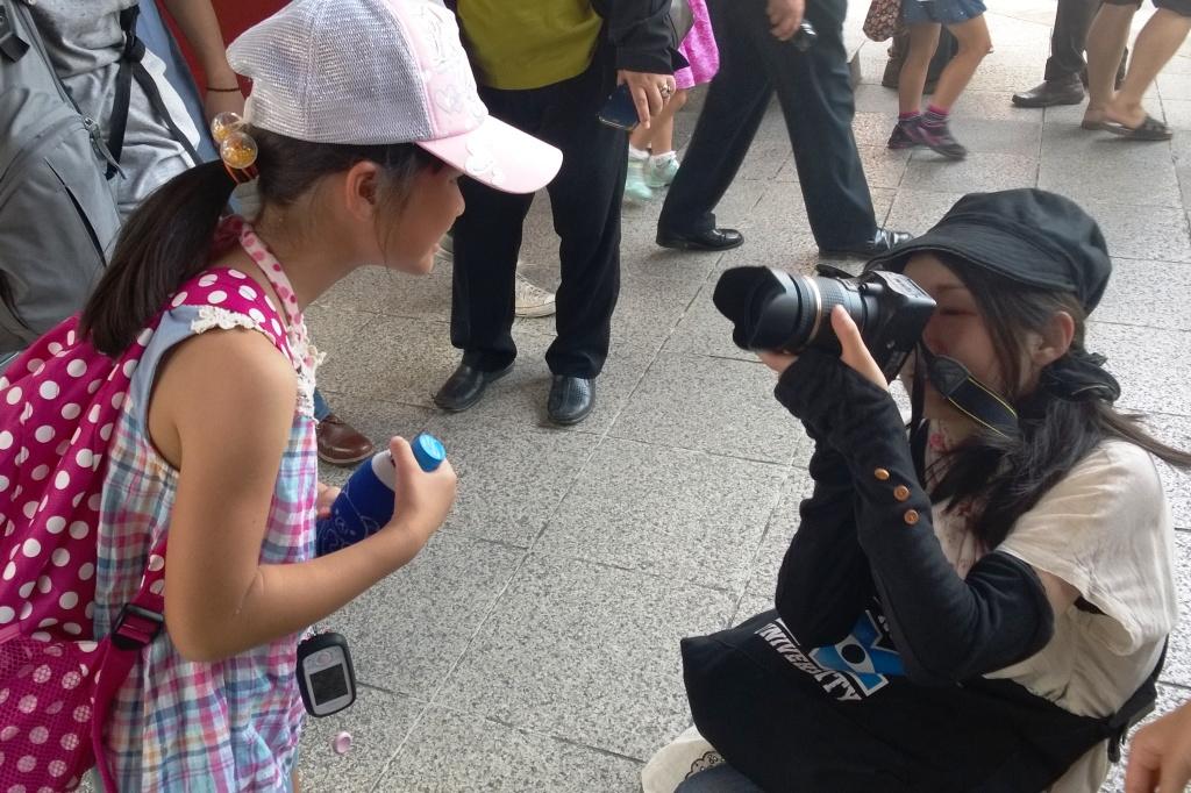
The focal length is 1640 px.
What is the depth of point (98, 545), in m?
1.678
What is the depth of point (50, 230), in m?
2.265
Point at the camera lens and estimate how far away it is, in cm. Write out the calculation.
Pixel: (804, 312)
Edge pixels: (753, 328), (871, 298)
Size in the image = sqrt((871 - 753)**2 + (328 - 298)**2) = 122 px
Physical size ~ 13.0 cm
Distance from the camera = focal length * physical size / size in the image = 1640 * 13.0 / 122 = 174.8 cm
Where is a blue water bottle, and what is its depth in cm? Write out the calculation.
Pixel: (370, 497)
Edge pixels: (315, 549), (435, 437)
Size in the image = sqrt((435 - 315)**2 + (549 - 437)**2) = 164 px
Physical size ~ 18.0 cm
Distance from the camera = focal length * physical size / size in the image = 1640 * 18.0 / 164 = 180.0 cm
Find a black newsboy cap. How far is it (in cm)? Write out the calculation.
Pixel: (1020, 241)
Edge pixels: (870, 262), (1107, 252)
Size in the image = sqrt((1107 - 870)**2 + (262 - 252)**2) = 237 px
Physical size ~ 27.0 cm
Distance from the camera = focal length * physical size / size in the image = 1640 * 27.0 / 237 = 186.8 cm
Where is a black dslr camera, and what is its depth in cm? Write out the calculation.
Pixel: (812, 305)
Edge pixels: (712, 300), (929, 319)
Size in the image = sqrt((929 - 712)**2 + (319 - 300)**2) = 218 px
Physical size ~ 23.6 cm
Distance from the camera = focal length * physical size / size in the image = 1640 * 23.6 / 218 = 177.5 cm
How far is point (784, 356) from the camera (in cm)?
179.3
